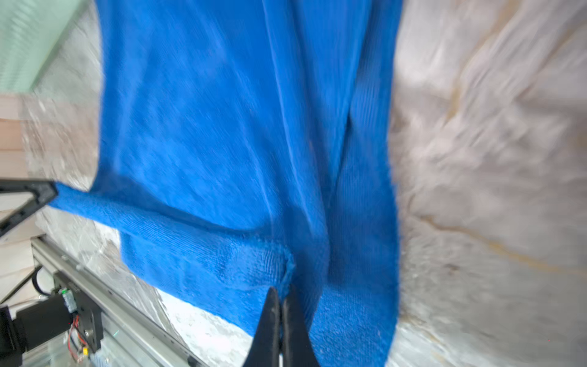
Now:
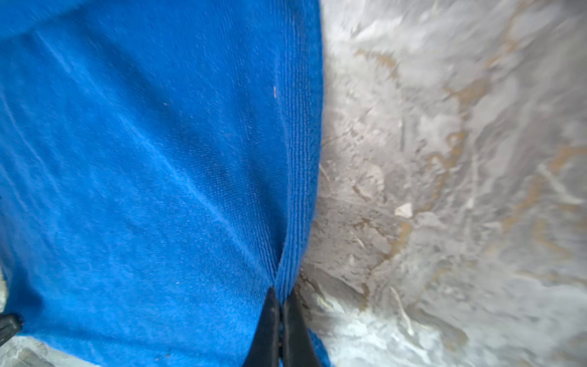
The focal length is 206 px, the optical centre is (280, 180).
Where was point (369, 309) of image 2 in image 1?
[459, 116]
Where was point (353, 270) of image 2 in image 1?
[441, 68]
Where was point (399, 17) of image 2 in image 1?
out of view
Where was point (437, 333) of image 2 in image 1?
[564, 126]
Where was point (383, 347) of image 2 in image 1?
[477, 165]
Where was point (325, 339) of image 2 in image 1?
[397, 169]
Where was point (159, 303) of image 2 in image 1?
[225, 152]
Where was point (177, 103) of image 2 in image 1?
out of view
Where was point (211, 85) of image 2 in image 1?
out of view
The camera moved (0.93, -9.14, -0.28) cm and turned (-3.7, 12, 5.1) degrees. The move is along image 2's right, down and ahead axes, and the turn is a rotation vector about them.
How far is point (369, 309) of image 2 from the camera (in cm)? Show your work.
Match in image 1: (459, 116)
Lens distortion: small, but non-square pixels can throw off triangulation
Depth: about 9.6 cm
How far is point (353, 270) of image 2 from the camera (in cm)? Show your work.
Match in image 1: (441, 68)
Lens distortion: small, but non-square pixels can throw off triangulation
Depth: about 9.4 cm
